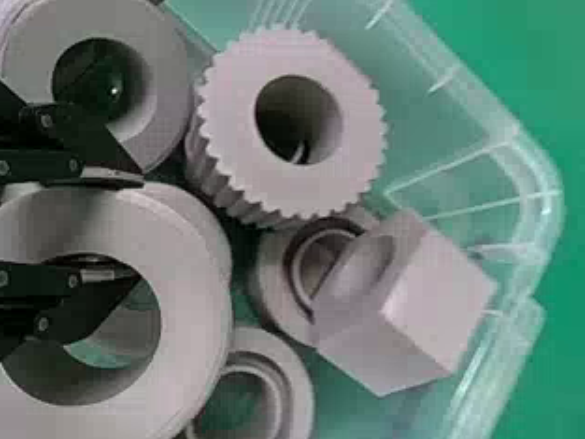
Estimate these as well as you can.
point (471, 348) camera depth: 7.7 in.
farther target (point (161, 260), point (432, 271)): Point (432, 271).
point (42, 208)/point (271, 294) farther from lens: Point (271, 294).
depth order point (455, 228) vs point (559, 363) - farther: Point (559, 363).
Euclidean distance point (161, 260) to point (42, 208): 1.7 in.
